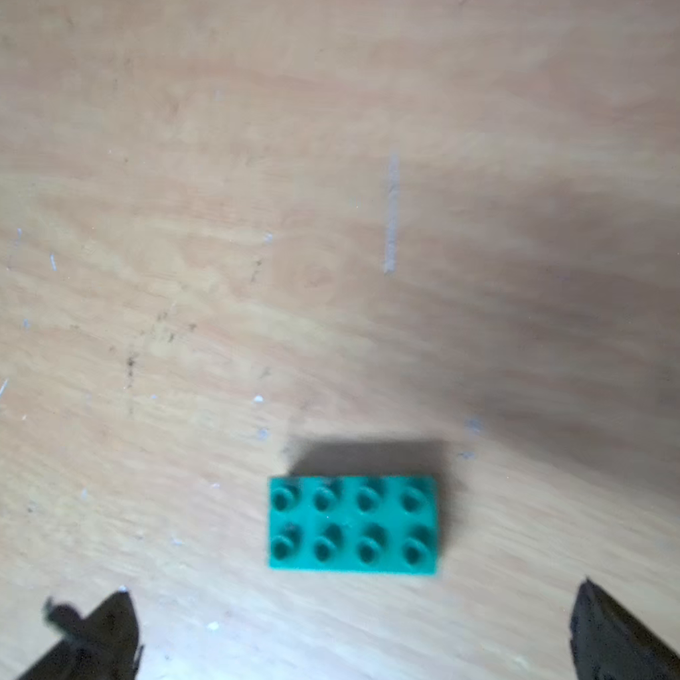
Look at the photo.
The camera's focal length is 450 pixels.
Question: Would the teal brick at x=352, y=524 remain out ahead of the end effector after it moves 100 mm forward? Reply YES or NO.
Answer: NO.

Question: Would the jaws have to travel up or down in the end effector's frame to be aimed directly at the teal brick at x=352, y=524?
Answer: Down.

